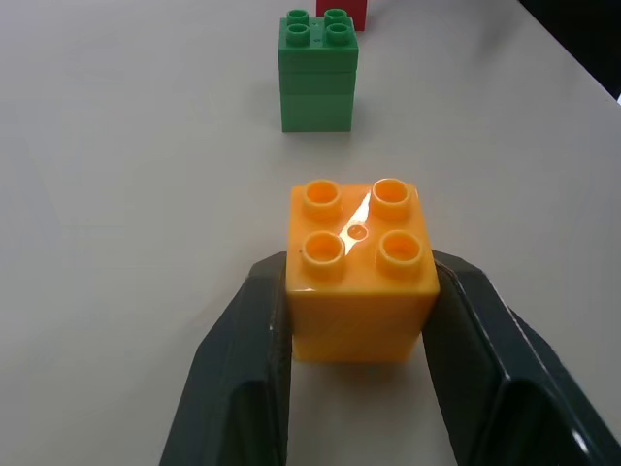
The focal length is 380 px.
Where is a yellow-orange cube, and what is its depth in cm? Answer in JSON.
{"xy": [363, 286], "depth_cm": 7.7}
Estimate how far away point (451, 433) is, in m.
0.07
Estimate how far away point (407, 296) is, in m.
0.08
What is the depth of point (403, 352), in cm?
9.5
